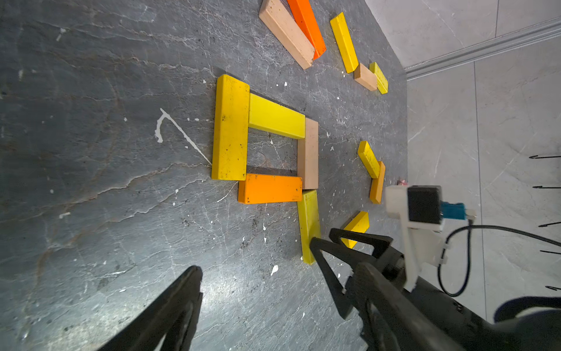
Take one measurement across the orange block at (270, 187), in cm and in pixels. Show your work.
Real span ≈ 2.7 cm
Opposite edges: (270, 175), (270, 202)
Span in pixels = 202 - 175 = 27 px
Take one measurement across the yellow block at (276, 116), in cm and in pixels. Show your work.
Real span ≈ 3.2 cm
Opposite edges: (273, 132), (280, 105)
Span in pixels = √((280 - 273)² + (132 - 105)²) = 28 px
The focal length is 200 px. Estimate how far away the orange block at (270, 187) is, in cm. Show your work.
Distance from the camera = focal length · real span / span in pixels = 200 · 2.7 / 27 = 20.0 cm
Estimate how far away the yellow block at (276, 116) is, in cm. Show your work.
Distance from the camera = focal length · real span / span in pixels = 200 · 3.2 / 28 = 22.9 cm
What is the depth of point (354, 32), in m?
0.41
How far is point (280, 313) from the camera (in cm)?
23.4
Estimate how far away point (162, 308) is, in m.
0.07
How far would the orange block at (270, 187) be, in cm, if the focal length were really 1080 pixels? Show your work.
Distance from the camera = focal length · real span / span in pixels = 1080 · 2.7 / 27 = 108.0 cm
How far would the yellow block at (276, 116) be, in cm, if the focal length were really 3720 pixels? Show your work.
Distance from the camera = focal length · real span / span in pixels = 3720 · 3.2 / 28 = 425.1 cm
